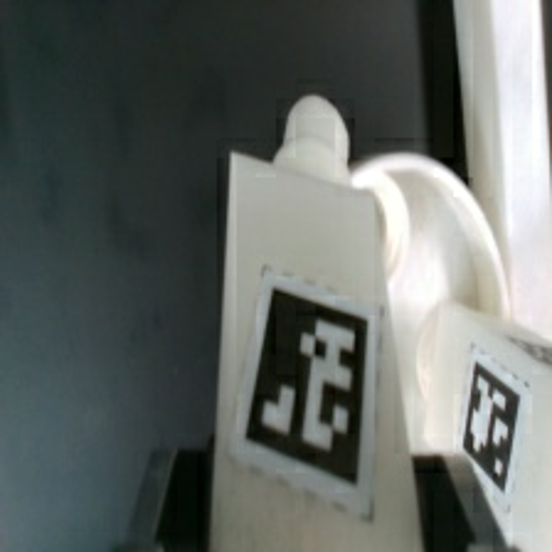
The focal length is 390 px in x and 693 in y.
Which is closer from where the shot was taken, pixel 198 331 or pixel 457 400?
pixel 457 400

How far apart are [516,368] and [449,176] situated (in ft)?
0.17

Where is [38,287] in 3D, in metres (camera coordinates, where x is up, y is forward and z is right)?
(-0.004, 0.189, -0.117)

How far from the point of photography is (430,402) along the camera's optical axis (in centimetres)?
17.0

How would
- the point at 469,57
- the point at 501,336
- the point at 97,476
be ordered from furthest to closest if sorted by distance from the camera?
1. the point at 97,476
2. the point at 469,57
3. the point at 501,336

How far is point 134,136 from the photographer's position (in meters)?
0.18

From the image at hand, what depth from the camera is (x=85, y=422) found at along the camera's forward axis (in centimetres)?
19.7

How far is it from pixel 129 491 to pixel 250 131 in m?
0.12

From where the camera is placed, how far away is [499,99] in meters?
0.16

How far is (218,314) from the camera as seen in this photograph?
19.5 centimetres

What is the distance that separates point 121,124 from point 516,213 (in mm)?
177

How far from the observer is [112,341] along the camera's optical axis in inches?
7.62

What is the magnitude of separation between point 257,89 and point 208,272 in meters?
0.06

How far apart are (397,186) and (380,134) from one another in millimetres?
26

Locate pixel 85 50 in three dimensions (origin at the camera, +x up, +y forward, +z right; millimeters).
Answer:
(57, 180, -90)

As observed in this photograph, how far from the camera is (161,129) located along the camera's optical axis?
185mm

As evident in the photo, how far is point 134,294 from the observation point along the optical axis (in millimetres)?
192

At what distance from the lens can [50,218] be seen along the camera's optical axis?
186 millimetres

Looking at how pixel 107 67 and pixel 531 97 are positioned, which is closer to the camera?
pixel 531 97

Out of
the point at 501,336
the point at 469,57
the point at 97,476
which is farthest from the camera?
the point at 97,476

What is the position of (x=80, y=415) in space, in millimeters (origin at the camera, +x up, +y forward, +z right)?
(-41, 197, -101)

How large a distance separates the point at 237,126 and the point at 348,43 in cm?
5.7
